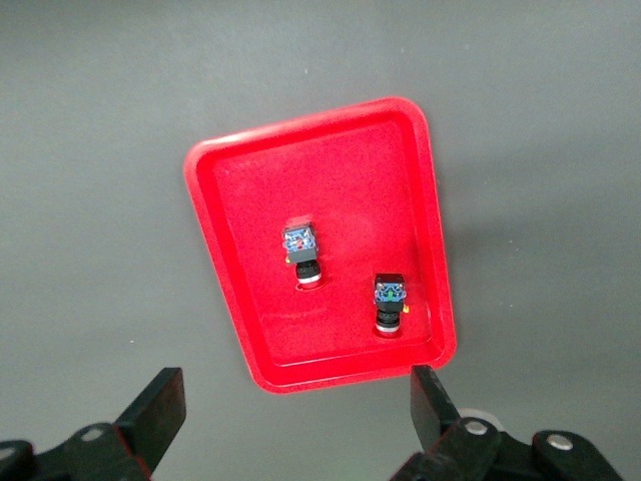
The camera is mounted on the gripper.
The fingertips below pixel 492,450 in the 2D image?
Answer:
no
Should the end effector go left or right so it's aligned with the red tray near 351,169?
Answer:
right
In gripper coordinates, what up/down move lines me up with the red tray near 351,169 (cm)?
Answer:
12.2 up
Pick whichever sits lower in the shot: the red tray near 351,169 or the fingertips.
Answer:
the fingertips
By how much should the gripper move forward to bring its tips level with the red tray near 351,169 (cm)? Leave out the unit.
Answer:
28.9
